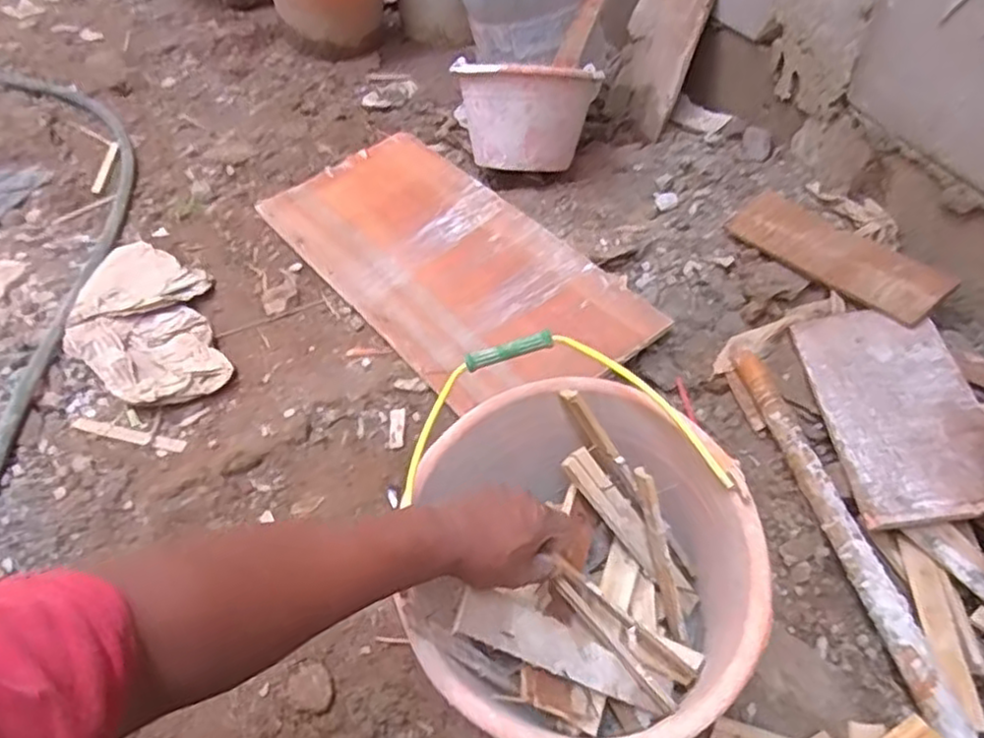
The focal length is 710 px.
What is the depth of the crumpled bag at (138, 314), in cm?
104.6
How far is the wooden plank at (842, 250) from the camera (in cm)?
101.5
